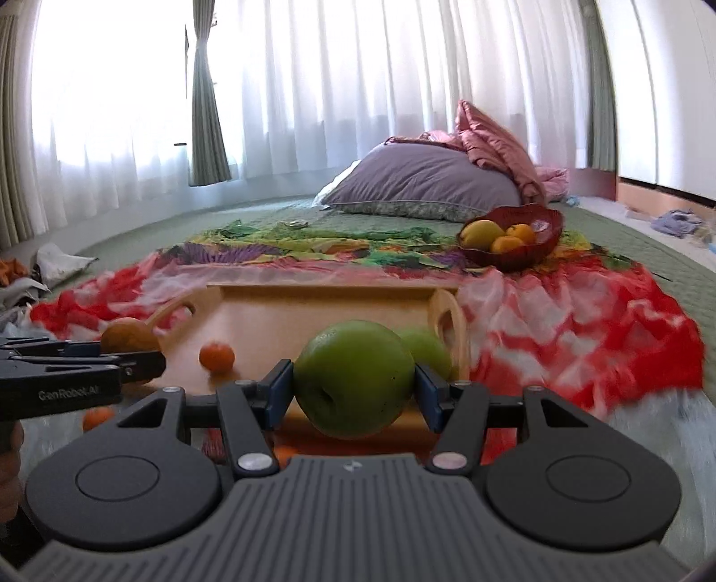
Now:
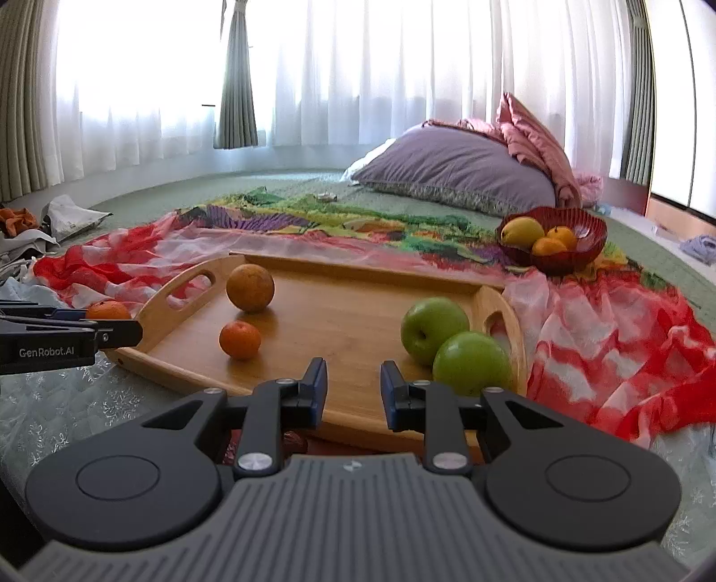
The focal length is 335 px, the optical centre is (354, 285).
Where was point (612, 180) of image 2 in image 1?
[579, 170]
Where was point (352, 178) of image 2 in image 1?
[323, 202]
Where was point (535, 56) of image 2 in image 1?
[490, 60]
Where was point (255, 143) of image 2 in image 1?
[229, 178]
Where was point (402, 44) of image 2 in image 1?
[359, 65]
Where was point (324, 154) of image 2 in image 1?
[295, 181]
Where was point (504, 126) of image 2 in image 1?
[463, 134]
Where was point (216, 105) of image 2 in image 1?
[187, 144]
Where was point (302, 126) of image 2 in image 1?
[272, 156]
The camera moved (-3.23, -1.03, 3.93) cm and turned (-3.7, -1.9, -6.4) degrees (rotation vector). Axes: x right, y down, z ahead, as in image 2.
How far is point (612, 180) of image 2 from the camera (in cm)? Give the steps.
Same point in image 1: (579, 170)
Lens distortion: too large to triangulate
Depth ~ 128.2 cm
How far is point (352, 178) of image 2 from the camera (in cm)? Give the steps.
Same point in image 1: (323, 202)
Lens distortion: small
Corrected for the turn = (323, 202) rotated by (3.7, 1.9, 6.4) degrees = (344, 176)
Disparity in x = 344 - 352 = -8 px, too small to triangulate
Depth ~ 110.9 cm
